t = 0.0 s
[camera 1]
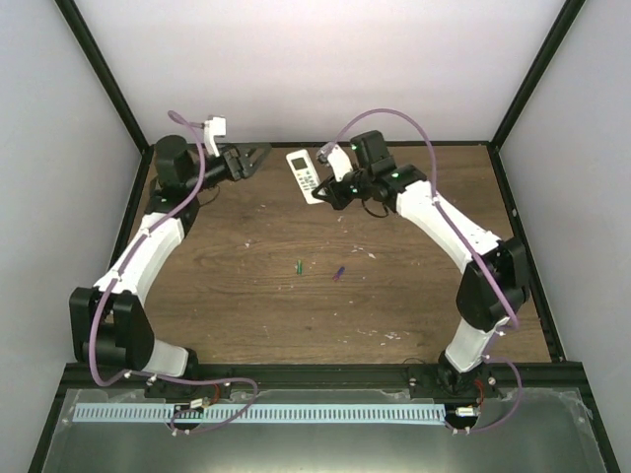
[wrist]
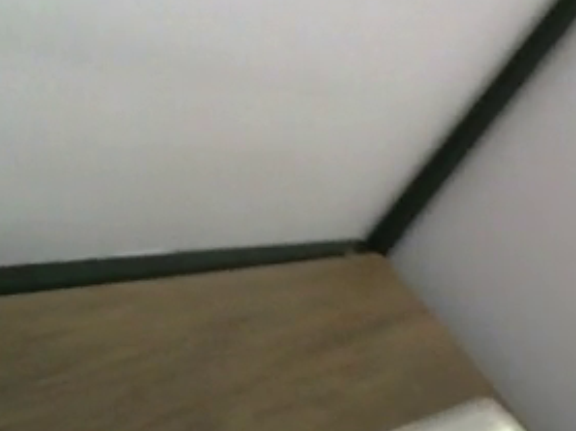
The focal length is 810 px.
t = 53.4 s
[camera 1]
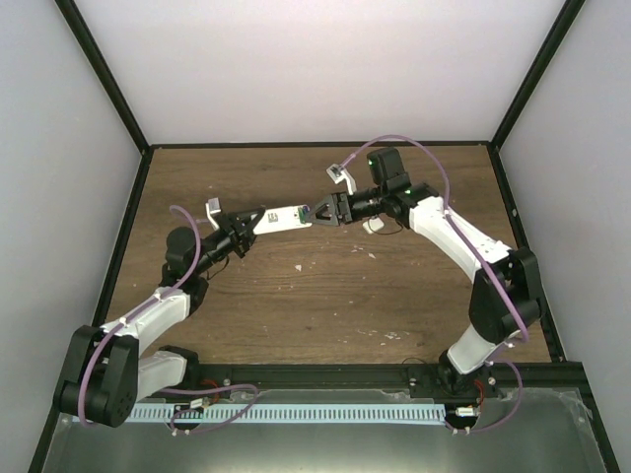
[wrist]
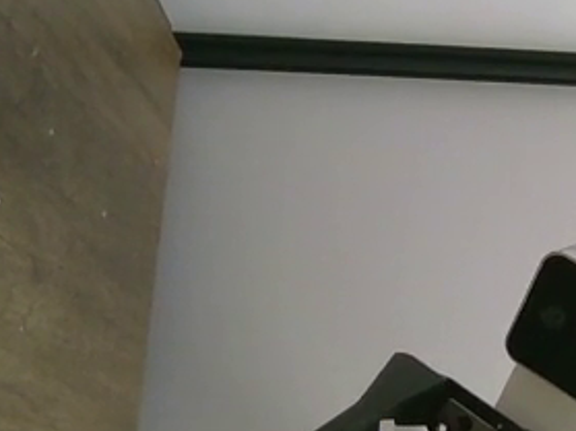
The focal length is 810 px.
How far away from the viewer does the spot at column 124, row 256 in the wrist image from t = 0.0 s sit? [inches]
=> Depth: 27.9 inches.
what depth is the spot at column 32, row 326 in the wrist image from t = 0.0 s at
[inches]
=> Around 22.5 inches.
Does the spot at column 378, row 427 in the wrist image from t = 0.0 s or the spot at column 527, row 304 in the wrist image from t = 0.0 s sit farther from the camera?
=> I think the spot at column 527, row 304 in the wrist image from t = 0.0 s.
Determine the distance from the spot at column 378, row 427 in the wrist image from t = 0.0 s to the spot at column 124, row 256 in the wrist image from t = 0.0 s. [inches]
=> Approximately 10.1 inches.
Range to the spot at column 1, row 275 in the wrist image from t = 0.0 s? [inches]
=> 24.4 inches from the camera.
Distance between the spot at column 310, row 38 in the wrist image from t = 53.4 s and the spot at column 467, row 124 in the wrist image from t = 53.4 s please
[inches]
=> They're about 7.8 inches apart.
